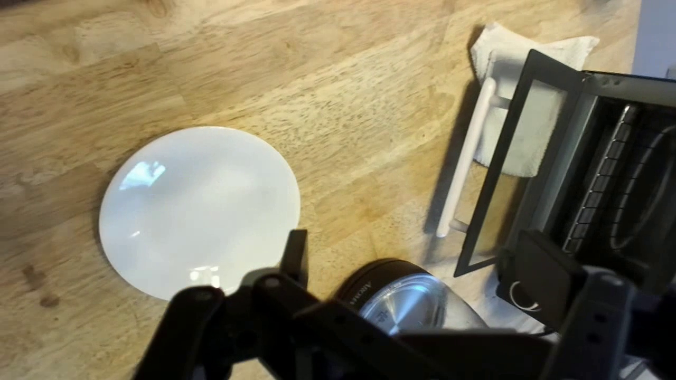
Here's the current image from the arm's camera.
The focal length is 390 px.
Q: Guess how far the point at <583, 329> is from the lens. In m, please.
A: 0.087
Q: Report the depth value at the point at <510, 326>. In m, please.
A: 0.743
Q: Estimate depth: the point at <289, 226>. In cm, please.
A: 39.4
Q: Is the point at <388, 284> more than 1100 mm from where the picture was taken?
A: no
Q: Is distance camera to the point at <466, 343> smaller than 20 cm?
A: yes
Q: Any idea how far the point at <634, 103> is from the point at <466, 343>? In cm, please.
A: 55.6
